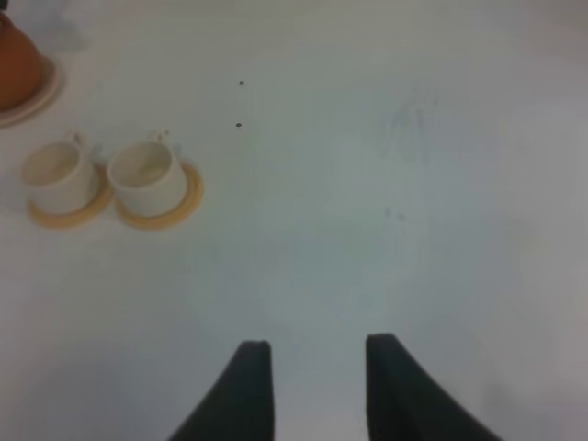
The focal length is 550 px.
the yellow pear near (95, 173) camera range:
no yellow pear visible
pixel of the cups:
(58, 172)
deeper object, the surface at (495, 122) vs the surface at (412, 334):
the surface at (495, 122)
